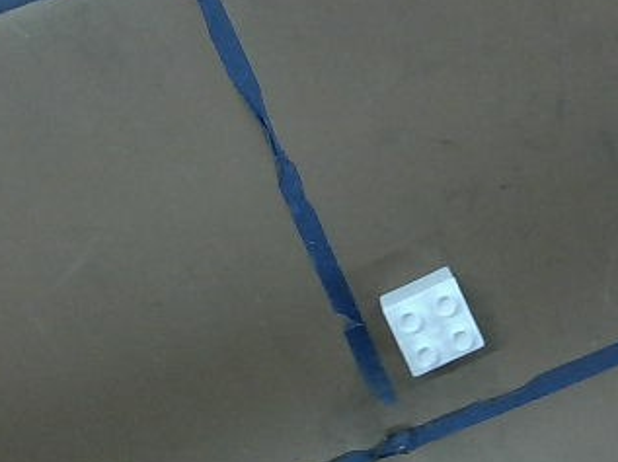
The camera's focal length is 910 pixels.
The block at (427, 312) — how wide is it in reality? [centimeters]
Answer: 3.1 cm
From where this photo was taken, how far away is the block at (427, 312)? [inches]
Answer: 14.3 in
